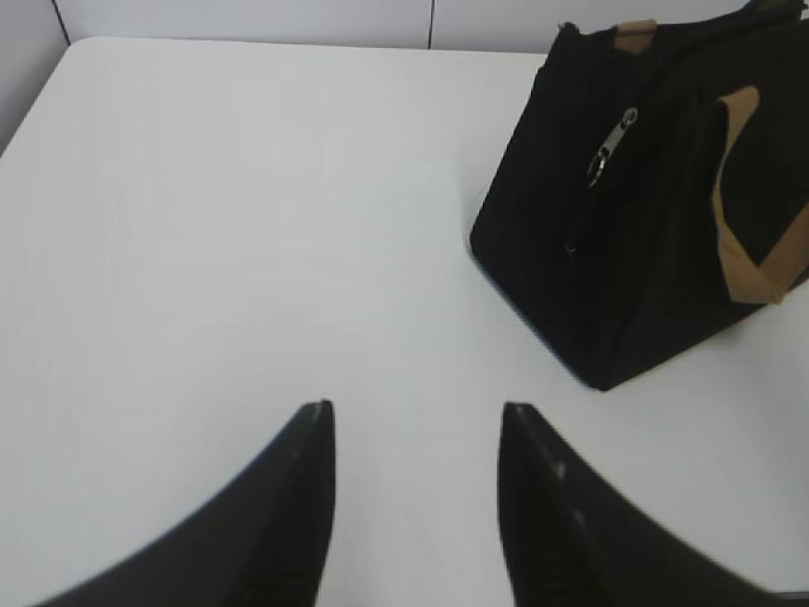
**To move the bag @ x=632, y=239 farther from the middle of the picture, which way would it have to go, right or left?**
Right.

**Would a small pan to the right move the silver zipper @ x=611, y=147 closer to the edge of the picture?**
No.

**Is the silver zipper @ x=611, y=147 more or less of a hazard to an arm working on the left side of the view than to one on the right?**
Less.

